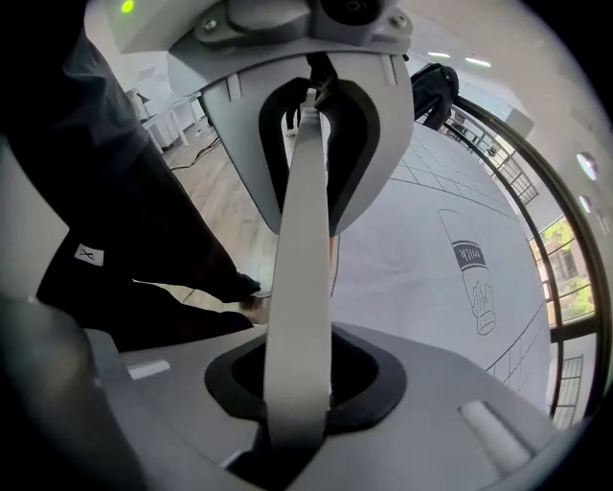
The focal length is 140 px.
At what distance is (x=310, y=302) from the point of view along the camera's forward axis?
0.161ft

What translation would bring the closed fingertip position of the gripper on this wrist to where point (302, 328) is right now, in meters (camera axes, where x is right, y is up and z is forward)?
(0.005, 0.026, -0.062)

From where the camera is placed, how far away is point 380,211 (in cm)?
16.4

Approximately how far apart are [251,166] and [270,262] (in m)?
0.891

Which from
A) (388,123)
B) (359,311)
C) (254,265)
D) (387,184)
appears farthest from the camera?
(254,265)

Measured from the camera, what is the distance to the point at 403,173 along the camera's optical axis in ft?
0.680

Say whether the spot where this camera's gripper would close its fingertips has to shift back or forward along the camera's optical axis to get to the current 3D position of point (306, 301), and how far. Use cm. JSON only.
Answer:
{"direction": "back", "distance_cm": 5.7}

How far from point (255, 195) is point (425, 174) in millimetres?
318

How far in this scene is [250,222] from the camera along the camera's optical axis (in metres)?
1.042

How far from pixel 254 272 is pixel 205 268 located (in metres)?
0.491

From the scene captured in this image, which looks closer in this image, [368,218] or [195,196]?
[368,218]

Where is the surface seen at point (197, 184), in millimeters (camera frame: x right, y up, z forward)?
(-1143, 669, 1231)

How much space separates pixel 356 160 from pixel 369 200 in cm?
2.6

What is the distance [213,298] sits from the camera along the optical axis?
803 mm

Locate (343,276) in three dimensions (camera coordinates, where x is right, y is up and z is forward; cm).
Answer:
(3.3, -2.6, 12.8)

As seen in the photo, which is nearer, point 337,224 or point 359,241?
point 337,224

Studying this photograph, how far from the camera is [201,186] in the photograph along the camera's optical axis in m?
1.216

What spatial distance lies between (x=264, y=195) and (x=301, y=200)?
2.2cm

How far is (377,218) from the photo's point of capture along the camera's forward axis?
159 mm

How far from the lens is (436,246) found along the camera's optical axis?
14.6 centimetres

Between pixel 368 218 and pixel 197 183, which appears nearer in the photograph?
pixel 368 218

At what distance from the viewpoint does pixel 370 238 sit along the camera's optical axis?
14.7cm

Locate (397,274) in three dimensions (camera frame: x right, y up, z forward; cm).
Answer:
(9.1, -2.7, 13.0)

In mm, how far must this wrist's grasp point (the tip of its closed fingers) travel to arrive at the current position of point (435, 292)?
147

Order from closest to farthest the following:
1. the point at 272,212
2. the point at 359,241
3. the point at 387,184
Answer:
the point at 272,212 → the point at 359,241 → the point at 387,184

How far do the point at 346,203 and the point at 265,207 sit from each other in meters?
0.047

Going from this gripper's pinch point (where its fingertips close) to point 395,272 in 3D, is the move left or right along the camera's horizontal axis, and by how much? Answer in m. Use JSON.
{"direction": "right", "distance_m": 0.096}
